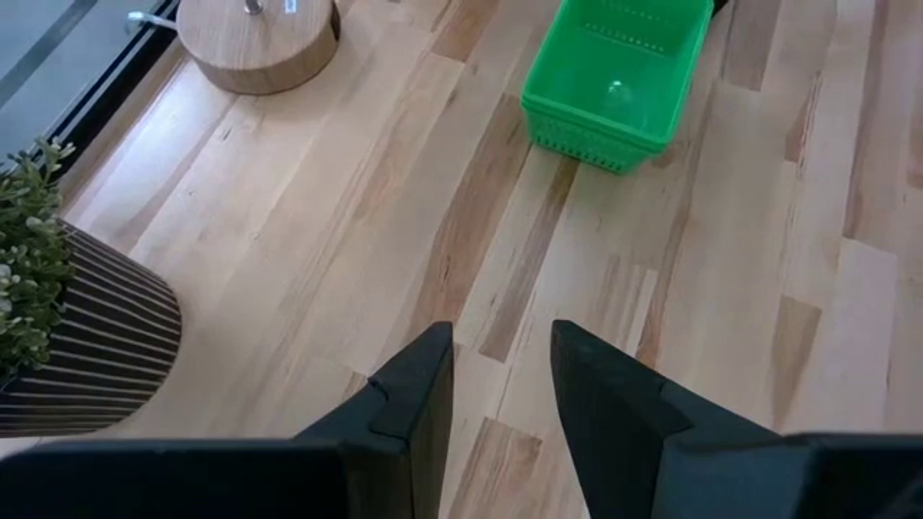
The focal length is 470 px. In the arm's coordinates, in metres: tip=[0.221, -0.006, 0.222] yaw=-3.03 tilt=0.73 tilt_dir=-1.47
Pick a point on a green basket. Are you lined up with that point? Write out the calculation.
Green basket: pixel (613, 69)
Where the gripper would land if lowered vertically: (477, 415)
Error right in the picture ≈ 0.130 m
Error up in the picture ≈ 0.308 m
Picture right, in the arm's axes = (cos(yaw), sin(yaw)) = (cos(-3.03), sin(-3.03)) = (-0.994, -0.111)
Picture up, in the arm's axes = (-sin(yaw), cos(yaw)) = (0.111, -0.994)
Move = error right × picture right + error up × picture up = 0.130 × (-0.994, -0.111) + 0.308 × (0.111, -0.994) = (-0.095, -0.321) m
Goal = tip + move = (0.221, -0.006) + (-0.095, -0.321) = (0.126, -0.327) m
Distance to move = √((-0.095)² + (-0.321)²) = 0.335 m
Lined up (within 0.02 m)? 0.335 ≥ 0.02, so no
